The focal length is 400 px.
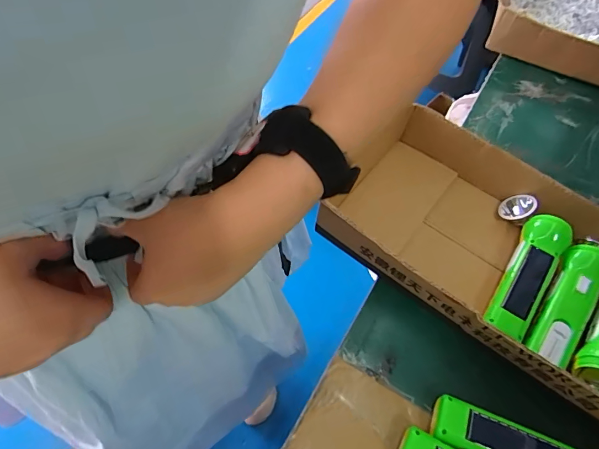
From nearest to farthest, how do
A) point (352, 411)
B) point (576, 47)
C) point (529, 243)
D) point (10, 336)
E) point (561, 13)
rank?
point (10, 336) → point (352, 411) → point (529, 243) → point (576, 47) → point (561, 13)

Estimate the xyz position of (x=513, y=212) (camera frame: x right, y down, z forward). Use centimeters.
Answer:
(27.9, -1.6, 51.5)

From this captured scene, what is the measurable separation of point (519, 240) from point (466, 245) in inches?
2.77

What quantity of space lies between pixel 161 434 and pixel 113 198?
0.457 metres

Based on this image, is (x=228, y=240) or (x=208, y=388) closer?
(x=228, y=240)

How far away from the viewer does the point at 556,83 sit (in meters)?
0.673

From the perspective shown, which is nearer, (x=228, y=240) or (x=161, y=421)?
(x=228, y=240)

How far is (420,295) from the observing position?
43.8 centimetres

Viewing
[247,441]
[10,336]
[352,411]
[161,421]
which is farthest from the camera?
[247,441]

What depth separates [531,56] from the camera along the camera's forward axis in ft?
2.229

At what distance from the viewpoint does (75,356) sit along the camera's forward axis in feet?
1.082

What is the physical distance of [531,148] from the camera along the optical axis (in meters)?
0.593

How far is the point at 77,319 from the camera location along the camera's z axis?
0.775 feet

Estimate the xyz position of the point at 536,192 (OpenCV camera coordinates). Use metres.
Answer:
(0.300, -0.040, 0.500)

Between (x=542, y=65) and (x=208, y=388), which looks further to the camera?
(x=542, y=65)

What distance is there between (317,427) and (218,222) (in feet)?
0.891

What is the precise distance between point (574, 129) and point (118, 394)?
73.8 cm

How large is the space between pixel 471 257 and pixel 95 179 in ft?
1.442

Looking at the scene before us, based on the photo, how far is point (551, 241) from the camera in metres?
0.456

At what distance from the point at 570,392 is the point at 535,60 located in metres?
0.551

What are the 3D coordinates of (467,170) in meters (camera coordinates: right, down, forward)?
(0.230, -0.074, 0.541)

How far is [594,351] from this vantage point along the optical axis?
15.87 inches

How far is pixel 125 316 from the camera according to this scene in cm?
32.8
